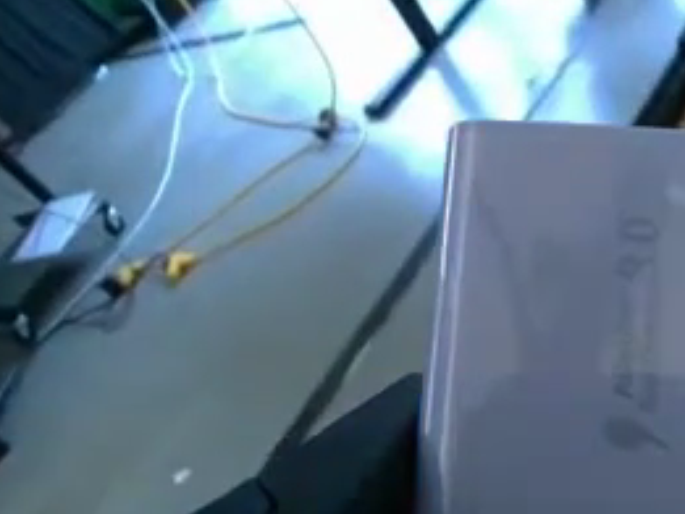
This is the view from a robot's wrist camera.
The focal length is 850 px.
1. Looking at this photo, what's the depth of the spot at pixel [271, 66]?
The spot at pixel [271, 66] sits 3.77 meters from the camera.
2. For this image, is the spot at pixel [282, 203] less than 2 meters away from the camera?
Nope.
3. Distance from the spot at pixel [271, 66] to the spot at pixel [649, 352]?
Between the spot at pixel [649, 352] and the spot at pixel [271, 66], the distance is 3.78 meters.
